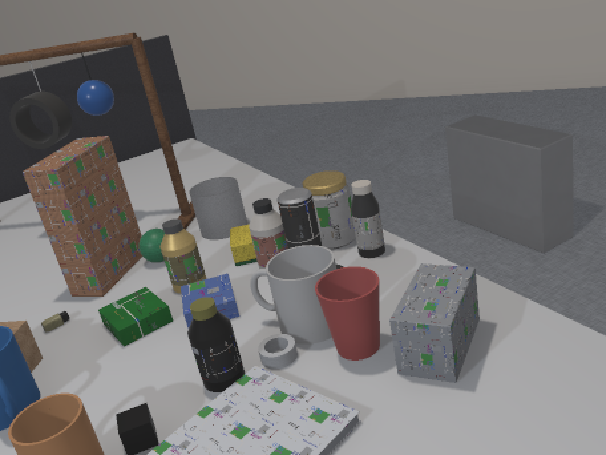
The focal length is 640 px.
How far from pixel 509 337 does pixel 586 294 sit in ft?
4.270

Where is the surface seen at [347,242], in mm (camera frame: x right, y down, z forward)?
(74, 25, 1063)

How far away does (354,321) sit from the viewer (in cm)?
76.2

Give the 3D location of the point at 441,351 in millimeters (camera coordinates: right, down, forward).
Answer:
(155, 139, 713)

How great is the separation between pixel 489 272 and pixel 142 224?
126.9 centimetres

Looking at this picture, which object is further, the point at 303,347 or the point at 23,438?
the point at 303,347

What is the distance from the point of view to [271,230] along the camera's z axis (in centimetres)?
99.3

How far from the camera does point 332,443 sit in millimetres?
671

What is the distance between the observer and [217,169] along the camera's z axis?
154.1 cm

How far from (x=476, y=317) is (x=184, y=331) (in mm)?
411

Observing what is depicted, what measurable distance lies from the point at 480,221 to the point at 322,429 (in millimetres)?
1849

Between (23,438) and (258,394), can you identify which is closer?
(23,438)

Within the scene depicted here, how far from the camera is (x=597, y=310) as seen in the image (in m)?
1.851

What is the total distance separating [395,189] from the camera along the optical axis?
2.893 meters

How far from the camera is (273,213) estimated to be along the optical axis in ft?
3.284

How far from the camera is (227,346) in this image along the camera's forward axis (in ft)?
2.538
